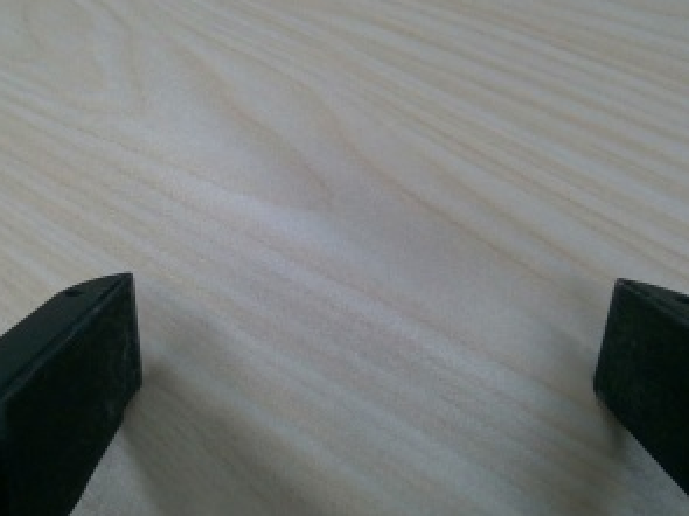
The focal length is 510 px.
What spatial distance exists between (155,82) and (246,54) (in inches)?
1.03

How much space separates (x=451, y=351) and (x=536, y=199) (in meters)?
0.04

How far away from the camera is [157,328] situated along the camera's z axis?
10.2 centimetres

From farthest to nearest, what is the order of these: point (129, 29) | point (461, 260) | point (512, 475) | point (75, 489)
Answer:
point (129, 29), point (461, 260), point (512, 475), point (75, 489)

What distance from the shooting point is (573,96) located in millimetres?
138

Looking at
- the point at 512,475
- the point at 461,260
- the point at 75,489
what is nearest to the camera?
the point at 75,489

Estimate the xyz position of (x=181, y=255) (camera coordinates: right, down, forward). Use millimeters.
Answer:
(-36, -1, 110)

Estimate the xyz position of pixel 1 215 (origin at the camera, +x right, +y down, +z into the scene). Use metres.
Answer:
(-0.080, -0.010, 0.113)

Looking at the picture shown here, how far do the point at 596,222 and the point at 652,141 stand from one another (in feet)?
0.10

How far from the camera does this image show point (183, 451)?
0.301 feet

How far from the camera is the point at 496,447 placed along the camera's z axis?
95 millimetres

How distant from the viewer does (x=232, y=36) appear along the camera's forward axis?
0.14 m

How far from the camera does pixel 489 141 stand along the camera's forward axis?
0.13 meters

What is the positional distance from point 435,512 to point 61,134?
0.398ft

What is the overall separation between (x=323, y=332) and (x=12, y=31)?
0.13 metres

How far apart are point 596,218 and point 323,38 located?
87 millimetres

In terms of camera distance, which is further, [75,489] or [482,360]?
[482,360]

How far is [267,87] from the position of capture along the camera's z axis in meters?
0.14

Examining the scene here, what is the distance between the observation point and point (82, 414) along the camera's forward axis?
0.06 metres

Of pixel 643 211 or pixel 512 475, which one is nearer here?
pixel 512 475

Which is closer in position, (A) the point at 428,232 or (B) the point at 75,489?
(B) the point at 75,489

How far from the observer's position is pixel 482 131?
131 mm

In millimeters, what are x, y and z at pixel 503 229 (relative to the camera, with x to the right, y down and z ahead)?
(36, -6, 118)
